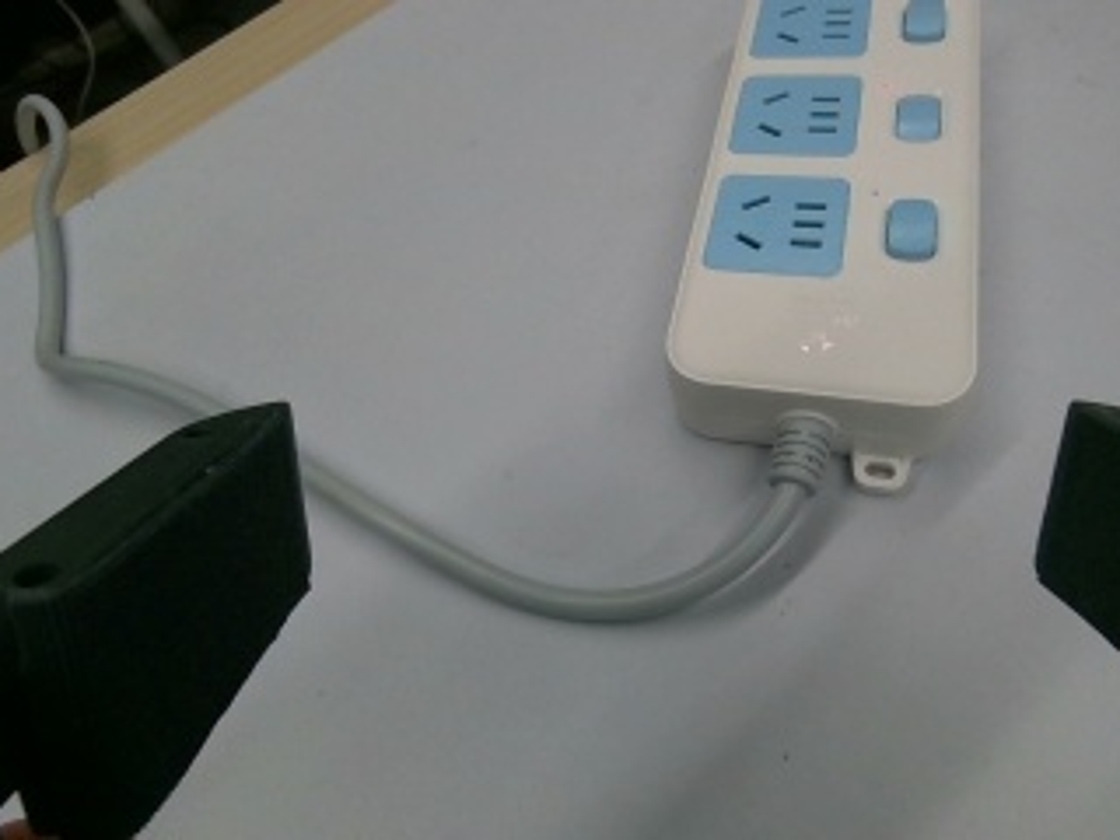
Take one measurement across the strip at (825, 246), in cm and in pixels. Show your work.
Real size ≈ 7.1 cm
Opposite edges: (687, 246), (978, 246)
Size in pixels = 978 − 687 = 291 px
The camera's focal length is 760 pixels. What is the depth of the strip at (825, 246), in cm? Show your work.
Depth = focal length × real size ÷ size in pixels = 760 × 7.1 ÷ 291 = 18.5 cm
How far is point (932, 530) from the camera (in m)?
0.179
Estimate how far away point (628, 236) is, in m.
0.244
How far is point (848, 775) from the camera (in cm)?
15.7
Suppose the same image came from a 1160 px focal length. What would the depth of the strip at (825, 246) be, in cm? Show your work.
Depth = focal length × real size ÷ size in pixels = 1160 × 7.1 ÷ 291 = 28.3 cm
